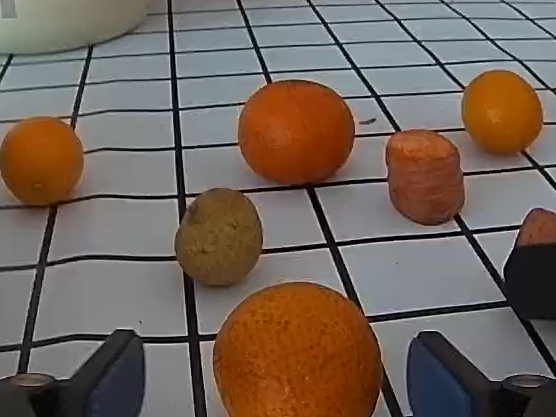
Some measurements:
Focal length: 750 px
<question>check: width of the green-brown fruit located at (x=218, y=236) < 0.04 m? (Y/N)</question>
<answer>Y</answer>
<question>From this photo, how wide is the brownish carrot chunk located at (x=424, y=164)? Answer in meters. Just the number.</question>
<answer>0.026</answer>
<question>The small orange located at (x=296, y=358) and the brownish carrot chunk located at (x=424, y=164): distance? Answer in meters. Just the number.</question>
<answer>0.117</answer>
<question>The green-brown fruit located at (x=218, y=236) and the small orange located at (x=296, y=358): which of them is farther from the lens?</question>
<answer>green-brown fruit</answer>
